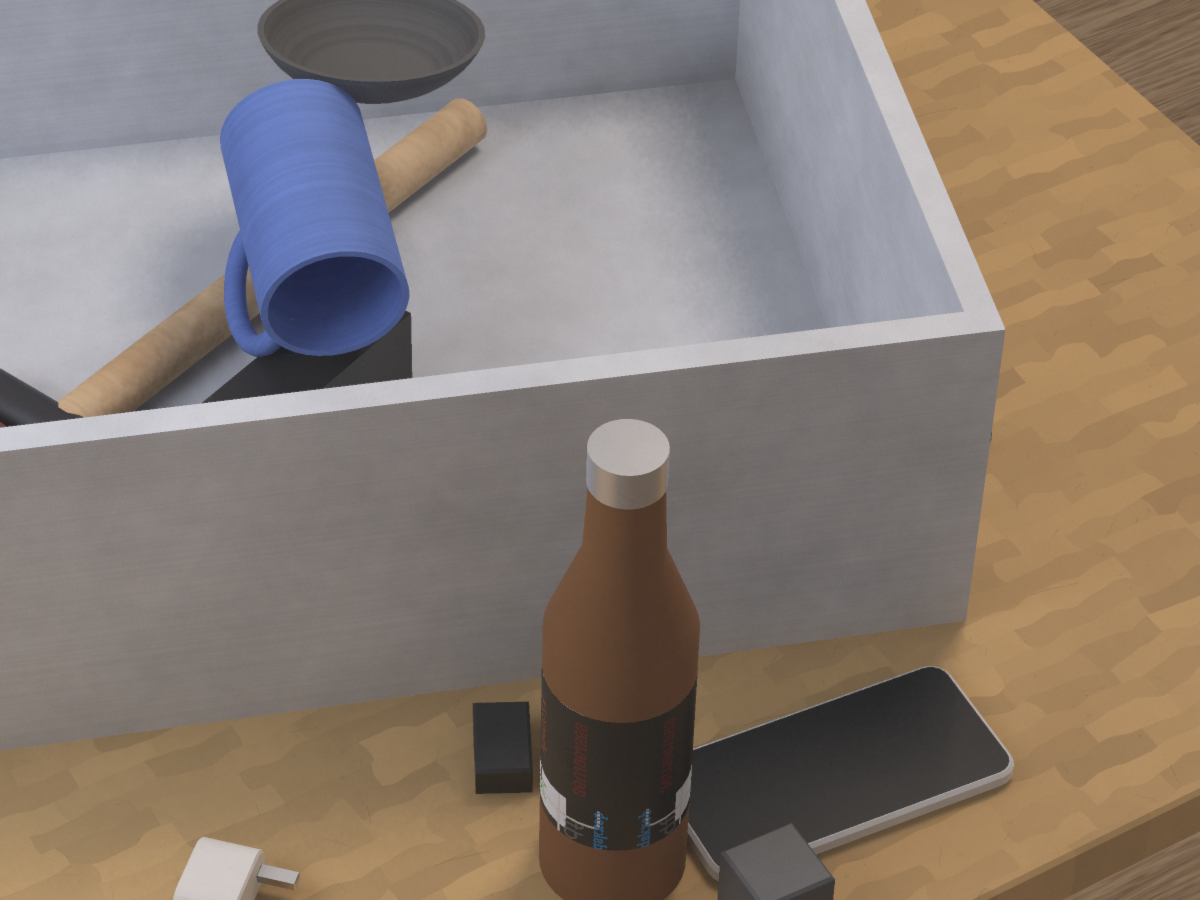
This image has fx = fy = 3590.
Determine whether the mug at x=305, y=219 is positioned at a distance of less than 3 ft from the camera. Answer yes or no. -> No.
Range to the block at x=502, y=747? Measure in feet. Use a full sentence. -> The distance between the lens and the block at x=502, y=747 is 4.9 ft.
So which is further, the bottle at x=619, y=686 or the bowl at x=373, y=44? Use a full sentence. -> Of the bottle at x=619, y=686 and the bowl at x=373, y=44, the one with the larger depth is the bowl.
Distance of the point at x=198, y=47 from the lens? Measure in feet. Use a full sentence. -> From the viewpoint of this photo, the point at x=198, y=47 is 5.7 ft away.
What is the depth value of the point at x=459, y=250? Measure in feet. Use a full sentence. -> Measured from the camera, the point at x=459, y=250 is 5.7 ft away.
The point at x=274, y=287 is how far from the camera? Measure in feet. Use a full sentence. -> The point at x=274, y=287 is at a depth of 5.0 ft.
